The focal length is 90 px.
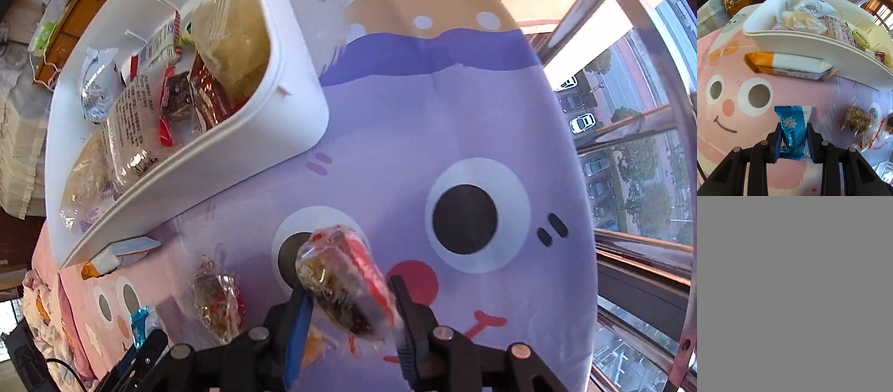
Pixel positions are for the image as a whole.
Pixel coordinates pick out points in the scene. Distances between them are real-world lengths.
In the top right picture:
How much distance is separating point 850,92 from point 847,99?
0.056 feet

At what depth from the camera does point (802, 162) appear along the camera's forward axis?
0.136m

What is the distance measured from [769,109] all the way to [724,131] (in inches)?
4.31

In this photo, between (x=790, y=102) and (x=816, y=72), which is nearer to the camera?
(x=816, y=72)

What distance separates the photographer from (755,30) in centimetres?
9.7

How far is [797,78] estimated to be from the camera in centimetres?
15.8

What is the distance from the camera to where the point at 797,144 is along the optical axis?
96 millimetres

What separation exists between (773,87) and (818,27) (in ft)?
0.400

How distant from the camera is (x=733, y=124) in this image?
0.460ft

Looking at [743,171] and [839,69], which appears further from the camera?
[839,69]

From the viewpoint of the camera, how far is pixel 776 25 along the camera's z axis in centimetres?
12.0

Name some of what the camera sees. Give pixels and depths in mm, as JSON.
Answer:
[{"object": "blue foil snowflake packet", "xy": [793, 130], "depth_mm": 102}, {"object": "white bin", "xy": [823, 50], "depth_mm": 90}]

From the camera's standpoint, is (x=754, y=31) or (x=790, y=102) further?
(x=790, y=102)

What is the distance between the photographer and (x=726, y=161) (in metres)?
0.044

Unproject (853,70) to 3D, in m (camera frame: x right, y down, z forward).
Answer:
(0.091, -0.043, 0.119)

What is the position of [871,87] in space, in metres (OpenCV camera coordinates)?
(0.181, -0.027, 0.164)

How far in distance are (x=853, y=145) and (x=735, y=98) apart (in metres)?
0.248

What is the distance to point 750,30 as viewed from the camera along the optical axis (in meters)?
0.082
